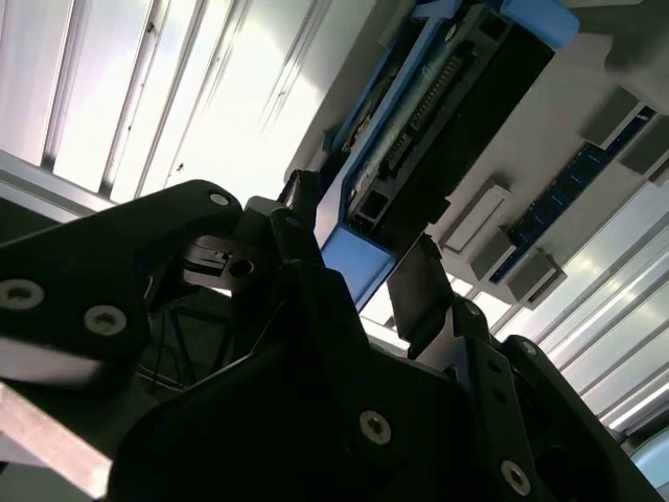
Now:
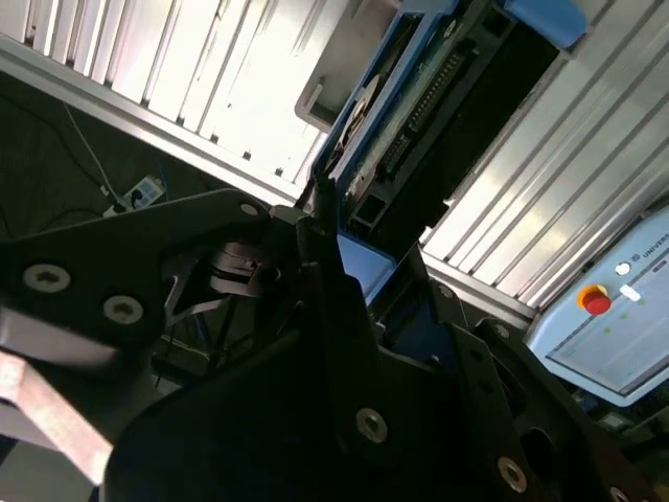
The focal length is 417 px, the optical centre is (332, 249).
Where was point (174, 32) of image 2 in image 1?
[81, 57]
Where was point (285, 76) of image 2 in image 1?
[266, 126]
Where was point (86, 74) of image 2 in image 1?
out of view
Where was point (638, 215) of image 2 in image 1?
out of view
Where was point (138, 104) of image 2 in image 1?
[38, 166]
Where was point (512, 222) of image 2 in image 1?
[602, 328]
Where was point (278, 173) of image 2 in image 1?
hidden
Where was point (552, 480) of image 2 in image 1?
on the gripper
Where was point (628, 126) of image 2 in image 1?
out of view
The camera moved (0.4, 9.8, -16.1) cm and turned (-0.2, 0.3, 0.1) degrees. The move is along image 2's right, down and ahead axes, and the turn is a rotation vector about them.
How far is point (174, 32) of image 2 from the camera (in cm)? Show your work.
Same point in image 1: (81, 57)
Lens distortion: small
With the camera's turn undone = (81, 57) rotated by (0.2, -0.3, -0.1) degrees = (77, 55)
Shift in x = 77 − 174 = -97 px
Pixels from centre = 77 − 332 = -255 px
Depth = (focal length × move right − pixels from centre × move ahead) ÷ shift = (417 × 0.4 − (-255) × (-16.1)) ÷ (-97) = (166.8 − 4105.5) ÷ (-97) = -3938.7 ÷ (-97) = 40.6 cm
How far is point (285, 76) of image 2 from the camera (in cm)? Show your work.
Same point in image 1: (266, 126)
Lens distortion: small
With the camera's turn undone = (266, 126) rotated by (0.2, -0.3, -0.1) degrees = (263, 124)
Shift in y = 124 − 76 = 48 px
Pixels from centre = 124 − 249 = -125 px
Depth = (focal length × move down − pixels from centre × move ahead) ÷ shift = (417 × 9.8 − (-125) × (-16.1)) ÷ 48 = (4086.6 − 2012.5) ÷ 48 = 2074.1 ÷ 48 = 43.2 cm
